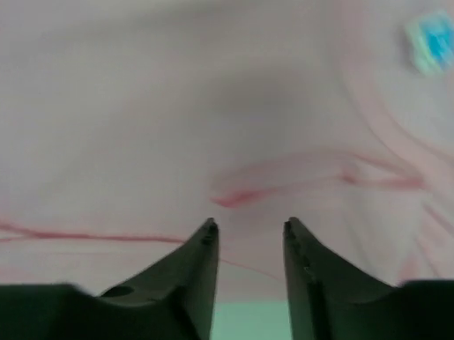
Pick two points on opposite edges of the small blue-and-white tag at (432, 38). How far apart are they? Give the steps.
Real span ≈ 3.2 cm
Edges: (425, 15), (442, 71)
Apparent span = √((442 − 425)² + (71 − 15)²) = 59 px
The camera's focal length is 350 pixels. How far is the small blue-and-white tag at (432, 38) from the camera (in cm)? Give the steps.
Depth = focal length × real span ÷ apparent span = 350 × 3.2 ÷ 59 = 19.0 cm
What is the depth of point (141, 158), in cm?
24.4
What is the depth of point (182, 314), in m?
0.079
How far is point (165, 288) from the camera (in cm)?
7.4
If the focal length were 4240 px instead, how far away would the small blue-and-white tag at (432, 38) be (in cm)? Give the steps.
Depth = focal length × real span ÷ apparent span = 4240 × 3.2 ÷ 59 = 230.0 cm
